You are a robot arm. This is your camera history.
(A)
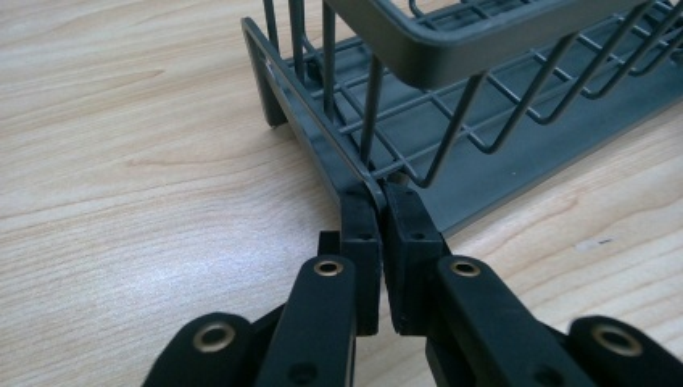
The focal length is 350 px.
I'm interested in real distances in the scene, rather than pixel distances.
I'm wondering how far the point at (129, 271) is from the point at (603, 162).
0.226 metres
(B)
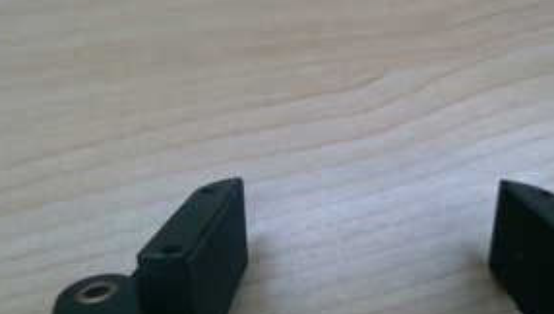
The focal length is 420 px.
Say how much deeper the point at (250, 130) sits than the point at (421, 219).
0.021 metres
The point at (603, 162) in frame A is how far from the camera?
0.177 metres
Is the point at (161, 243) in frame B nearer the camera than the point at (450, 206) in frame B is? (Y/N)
Y
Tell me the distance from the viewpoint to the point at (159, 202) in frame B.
0.119 metres
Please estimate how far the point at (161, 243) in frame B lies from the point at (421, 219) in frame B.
0.069 metres
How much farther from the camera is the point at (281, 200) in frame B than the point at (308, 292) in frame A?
0.052 metres
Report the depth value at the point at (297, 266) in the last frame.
0.105 metres
